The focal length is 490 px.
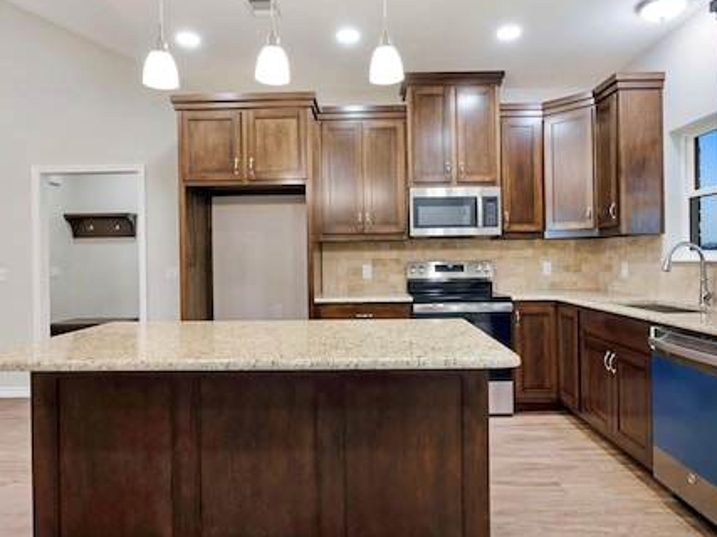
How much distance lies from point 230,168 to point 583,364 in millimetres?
2873

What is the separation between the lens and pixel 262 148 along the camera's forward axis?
3.66 metres

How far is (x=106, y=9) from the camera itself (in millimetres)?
3428

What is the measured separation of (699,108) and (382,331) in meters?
2.59

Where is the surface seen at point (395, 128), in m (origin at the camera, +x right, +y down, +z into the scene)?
(0.30, -1.12, 3.91)

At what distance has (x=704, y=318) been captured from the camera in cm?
235

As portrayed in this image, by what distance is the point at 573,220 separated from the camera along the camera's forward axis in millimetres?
3806

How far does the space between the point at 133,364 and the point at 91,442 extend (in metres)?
0.56

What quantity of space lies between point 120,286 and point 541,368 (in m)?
4.97

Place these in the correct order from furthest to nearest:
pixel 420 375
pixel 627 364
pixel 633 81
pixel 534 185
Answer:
pixel 534 185 > pixel 633 81 > pixel 627 364 > pixel 420 375

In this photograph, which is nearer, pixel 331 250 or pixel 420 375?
pixel 420 375

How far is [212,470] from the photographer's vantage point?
183 cm

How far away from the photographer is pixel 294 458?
182 cm

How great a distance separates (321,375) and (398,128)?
2.64m

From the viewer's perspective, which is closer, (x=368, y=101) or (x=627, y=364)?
(x=627, y=364)

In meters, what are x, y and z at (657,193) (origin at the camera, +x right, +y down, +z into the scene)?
(2.06, -0.52, 3.36)

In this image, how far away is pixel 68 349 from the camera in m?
1.69

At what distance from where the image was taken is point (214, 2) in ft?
9.92

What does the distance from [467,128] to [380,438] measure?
2.78 metres

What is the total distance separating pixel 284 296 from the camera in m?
4.35

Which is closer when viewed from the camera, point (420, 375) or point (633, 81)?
point (420, 375)

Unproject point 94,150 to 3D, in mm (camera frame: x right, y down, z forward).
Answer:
(-2378, -1073, 4444)

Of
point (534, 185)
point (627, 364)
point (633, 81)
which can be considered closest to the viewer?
point (627, 364)
